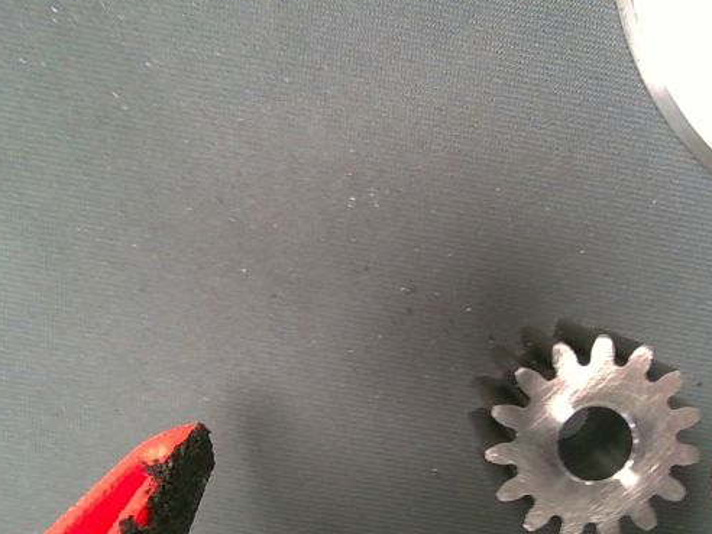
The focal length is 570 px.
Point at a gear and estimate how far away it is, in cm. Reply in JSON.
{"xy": [602, 385], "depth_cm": 10.6}
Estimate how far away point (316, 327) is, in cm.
12.5
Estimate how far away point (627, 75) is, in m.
0.122
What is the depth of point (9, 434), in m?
0.125
